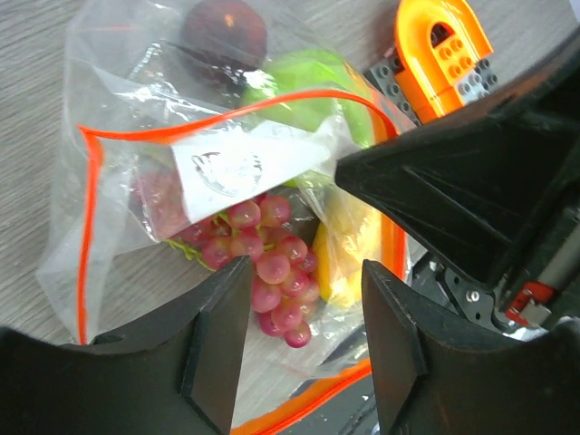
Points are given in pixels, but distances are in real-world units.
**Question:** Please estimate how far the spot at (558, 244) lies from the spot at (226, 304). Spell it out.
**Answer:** Four inches.

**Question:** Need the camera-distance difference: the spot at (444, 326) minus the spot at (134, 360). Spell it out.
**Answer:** One inch.

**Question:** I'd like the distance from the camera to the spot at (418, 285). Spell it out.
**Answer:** Twelve inches.

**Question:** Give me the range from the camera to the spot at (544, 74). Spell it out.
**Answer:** Four inches.

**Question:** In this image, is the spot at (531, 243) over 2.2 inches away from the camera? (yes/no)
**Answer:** Yes.

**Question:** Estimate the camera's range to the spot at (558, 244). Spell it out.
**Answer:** Four inches.

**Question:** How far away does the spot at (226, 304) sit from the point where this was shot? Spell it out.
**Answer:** Four inches.

